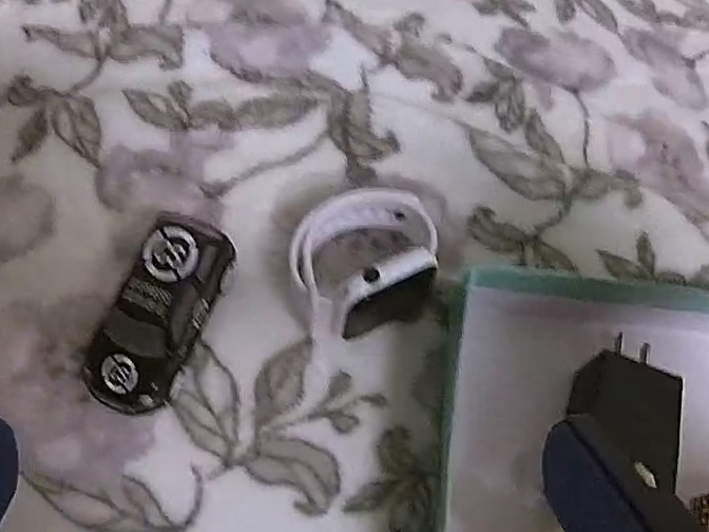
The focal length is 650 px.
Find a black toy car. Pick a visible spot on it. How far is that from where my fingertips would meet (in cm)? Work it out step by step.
Where the fingertips would meet: pixel (274, 407), depth ≈ 13.1 cm
Black toy car: pixel (140, 348), depth ≈ 20.8 cm
Ahead = object depth - fingertip depth = 20.8 - 13.1 = 7.7 cm
Right of the fingertips ≈ -4.4 cm
Down from the fingertips ≈ 0.1 cm
Total distance = sqrt(ahead^2 + right^2 + down^2) = sqrt(7.7^2 + (-4.4)^2 + 0.1^2) = 8.9 cm
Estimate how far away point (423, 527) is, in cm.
20.1
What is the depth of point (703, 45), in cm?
32.7
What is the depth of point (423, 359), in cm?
23.0
